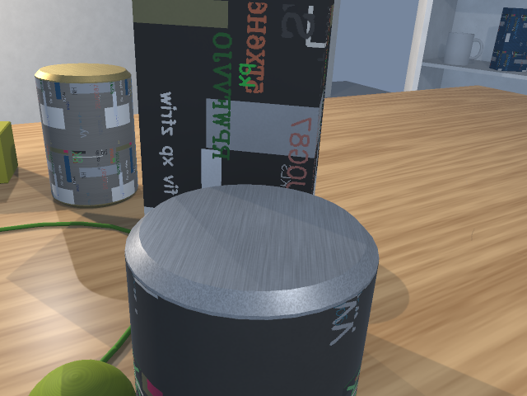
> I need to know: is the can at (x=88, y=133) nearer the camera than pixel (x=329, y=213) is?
No.
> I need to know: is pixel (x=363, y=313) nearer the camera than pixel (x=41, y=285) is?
Yes.
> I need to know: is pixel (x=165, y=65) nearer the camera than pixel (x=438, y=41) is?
Yes.
